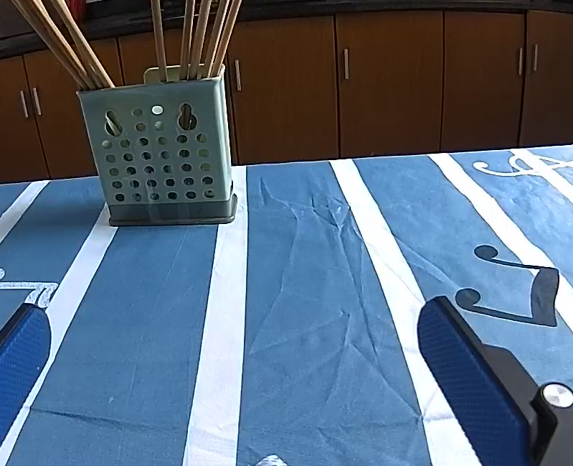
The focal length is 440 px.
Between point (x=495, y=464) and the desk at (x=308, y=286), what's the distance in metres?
about 0.27 m

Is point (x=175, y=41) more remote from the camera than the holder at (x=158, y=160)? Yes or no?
yes

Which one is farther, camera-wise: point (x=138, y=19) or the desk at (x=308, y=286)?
point (x=138, y=19)

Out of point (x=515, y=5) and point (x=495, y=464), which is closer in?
point (x=495, y=464)

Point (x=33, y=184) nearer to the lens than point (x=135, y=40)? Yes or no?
yes

